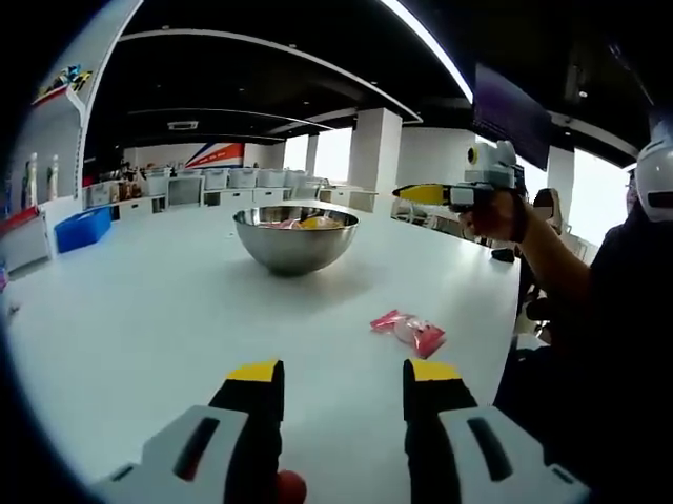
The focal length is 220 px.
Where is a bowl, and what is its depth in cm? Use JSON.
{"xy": [292, 252], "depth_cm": 27.6}
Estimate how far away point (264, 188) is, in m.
2.42
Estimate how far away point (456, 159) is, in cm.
403.2
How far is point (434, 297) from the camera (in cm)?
32.0
